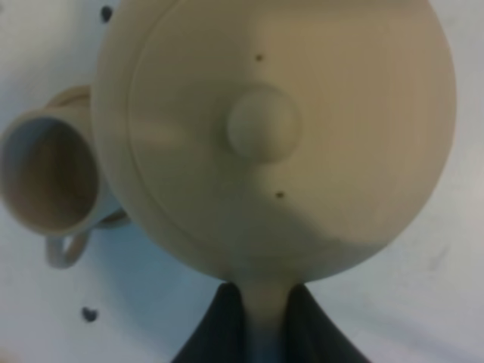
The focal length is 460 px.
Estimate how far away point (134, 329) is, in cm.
26.9
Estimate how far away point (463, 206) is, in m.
0.22
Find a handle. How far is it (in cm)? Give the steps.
Location: (61, 259)
Edge pixels: (46, 255), (85, 248)
Apparent span = √((85 - 46)² + (255 - 248)²) = 40 px
Real span ≈ 2.3 cm
Distance = focal length × real span / apparent span = 460 × 2.3 / 40 = 26.4 cm
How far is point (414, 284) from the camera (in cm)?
23.5
